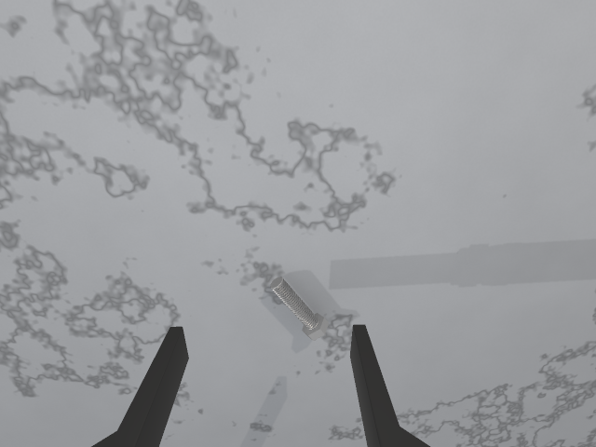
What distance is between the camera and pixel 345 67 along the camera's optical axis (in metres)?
0.133

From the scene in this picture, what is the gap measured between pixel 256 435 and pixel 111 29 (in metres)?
0.242

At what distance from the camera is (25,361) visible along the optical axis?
0.616 ft

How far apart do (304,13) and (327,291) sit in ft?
0.418

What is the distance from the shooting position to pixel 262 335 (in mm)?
191

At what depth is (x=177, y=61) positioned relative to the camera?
0.421 feet

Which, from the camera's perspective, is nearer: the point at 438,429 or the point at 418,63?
the point at 418,63

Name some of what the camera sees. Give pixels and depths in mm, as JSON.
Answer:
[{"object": "bolt", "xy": [295, 304], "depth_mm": 172}]

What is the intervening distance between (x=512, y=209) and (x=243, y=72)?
0.464 ft

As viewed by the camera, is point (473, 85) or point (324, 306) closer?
point (473, 85)

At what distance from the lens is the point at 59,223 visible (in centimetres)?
15.4

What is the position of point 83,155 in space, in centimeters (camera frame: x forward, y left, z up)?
(14.1, 8.9, 2.8)

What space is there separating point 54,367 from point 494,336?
0.839 ft

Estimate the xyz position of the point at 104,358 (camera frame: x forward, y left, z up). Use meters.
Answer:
(0.191, 0.109, -0.076)

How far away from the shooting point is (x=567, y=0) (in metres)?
0.128

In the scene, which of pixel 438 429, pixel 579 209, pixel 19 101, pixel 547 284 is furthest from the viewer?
pixel 438 429

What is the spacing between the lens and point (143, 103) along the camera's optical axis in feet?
0.440

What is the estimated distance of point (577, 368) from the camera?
222 mm
